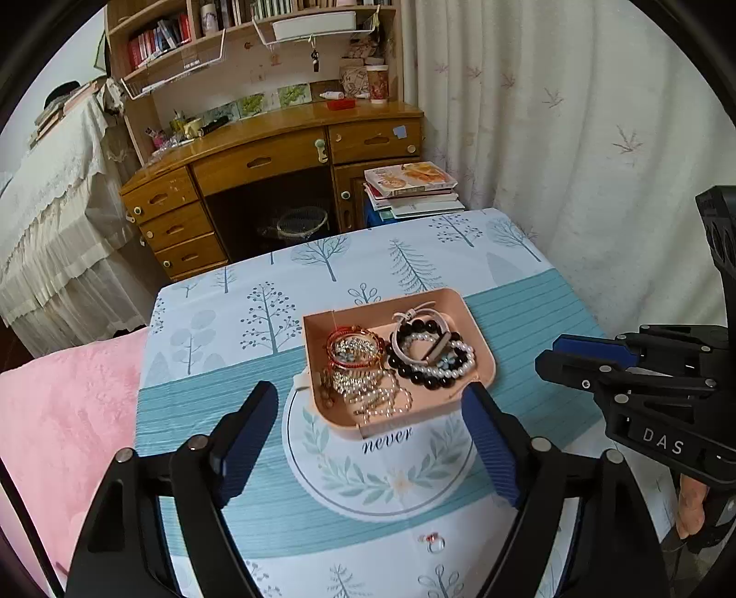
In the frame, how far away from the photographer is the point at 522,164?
50.1 cm

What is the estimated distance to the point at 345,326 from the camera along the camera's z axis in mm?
326

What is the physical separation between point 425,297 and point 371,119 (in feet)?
2.631

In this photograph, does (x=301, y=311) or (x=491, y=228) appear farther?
(x=491, y=228)

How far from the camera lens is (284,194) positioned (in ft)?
4.115

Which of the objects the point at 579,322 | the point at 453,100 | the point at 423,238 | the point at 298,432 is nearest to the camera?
the point at 298,432

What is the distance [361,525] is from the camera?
0.682ft

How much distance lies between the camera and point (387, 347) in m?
0.310

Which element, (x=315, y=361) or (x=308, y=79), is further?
(x=308, y=79)

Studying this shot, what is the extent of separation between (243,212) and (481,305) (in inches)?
48.13

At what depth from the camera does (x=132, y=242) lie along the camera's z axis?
0.895 m

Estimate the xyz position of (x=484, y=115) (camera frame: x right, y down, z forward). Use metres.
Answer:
(0.309, -0.516, 0.562)

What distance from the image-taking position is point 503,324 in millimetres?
333

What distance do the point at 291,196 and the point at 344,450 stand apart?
1.274 meters

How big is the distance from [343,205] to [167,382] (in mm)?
924

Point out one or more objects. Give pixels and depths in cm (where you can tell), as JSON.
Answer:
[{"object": "pink blanket", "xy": [64, 414]}, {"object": "white strap", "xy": [423, 322], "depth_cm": 33.0}, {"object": "wooden desk", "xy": [257, 156], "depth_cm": 81.6}, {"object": "white curtain", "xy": [575, 138]}, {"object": "pink tray", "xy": [478, 342], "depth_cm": 28.1}, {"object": "pearl bracelet", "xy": [451, 363]}]

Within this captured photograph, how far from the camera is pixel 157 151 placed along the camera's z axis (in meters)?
0.867

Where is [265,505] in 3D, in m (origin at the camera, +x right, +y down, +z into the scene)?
(-0.101, 0.192, 0.220)
